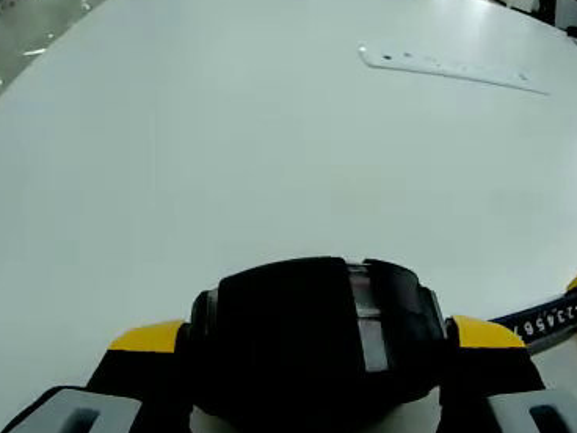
Question: quick q: the black rounded tape measure case at x=314, y=344 under 20 cm from the cam? Return a boolean.
Answer: true

Question: How far from the camera would you say the point at x=203, y=421 is? Answer in a sentence.
Answer: Relative to the camera, the point at x=203, y=421 sits at a depth of 12.9 cm.

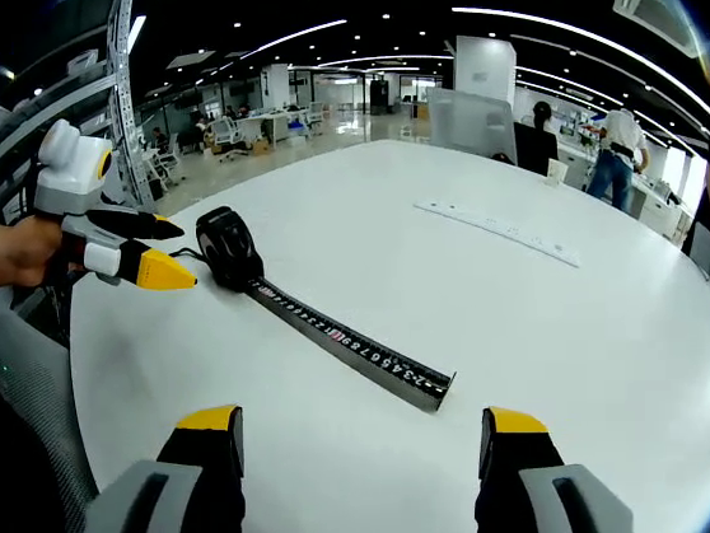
Question: quick q: the point at x=167, y=108 under 700 cm from the cam? Return a boolean.
Answer: true

Question: How far from the camera would you say the power strip at x=494, y=228 is? Answer in a sentence.
Answer: Relative to the camera, the power strip at x=494, y=228 sits at a depth of 38.0 cm.

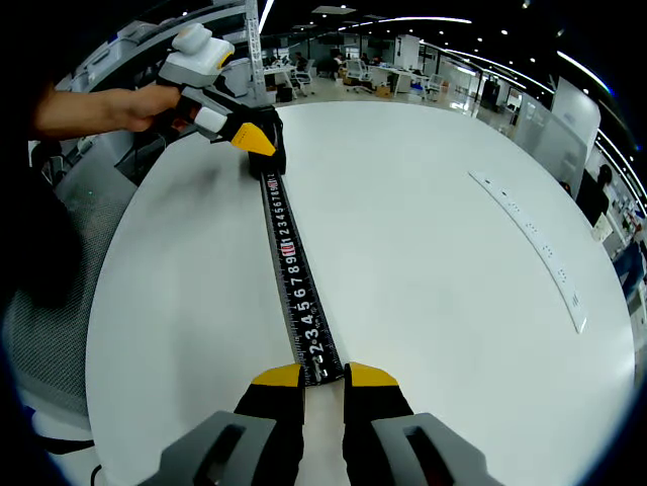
Question: quick q: the point at x=314, y=207 under 11 cm from the cam? Return a boolean.
Answer: false

Question: How far from the camera would you say the dark numbered blade at x=295, y=279 is? Answer in a sentence.
Answer: Relative to the camera, the dark numbered blade at x=295, y=279 sits at a depth of 15.1 cm.

